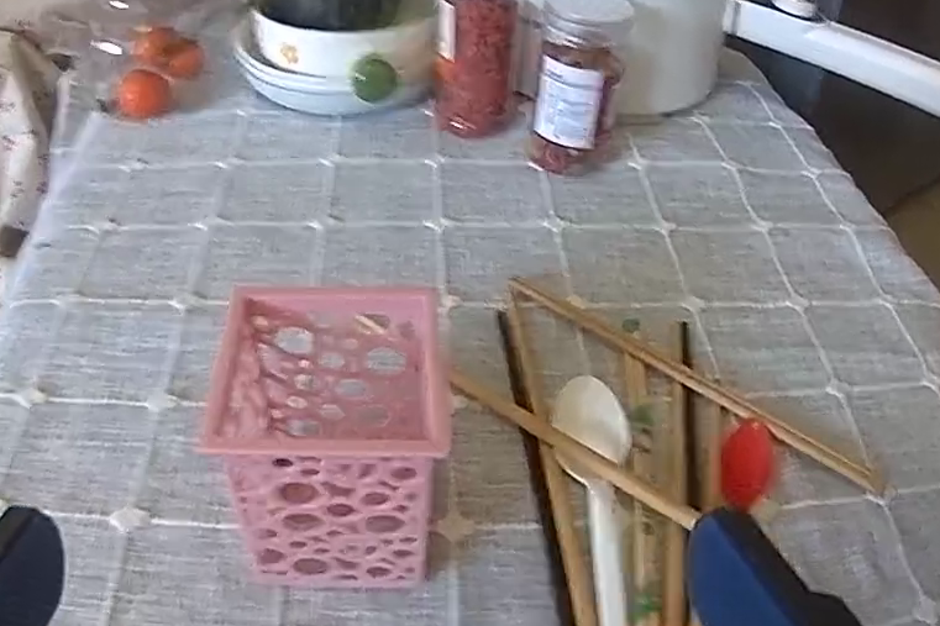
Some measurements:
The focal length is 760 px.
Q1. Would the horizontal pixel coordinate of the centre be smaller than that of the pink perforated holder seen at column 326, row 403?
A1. no

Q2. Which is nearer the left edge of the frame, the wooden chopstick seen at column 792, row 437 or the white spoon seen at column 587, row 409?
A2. the white spoon

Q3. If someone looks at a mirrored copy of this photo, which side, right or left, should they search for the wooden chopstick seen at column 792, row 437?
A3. left

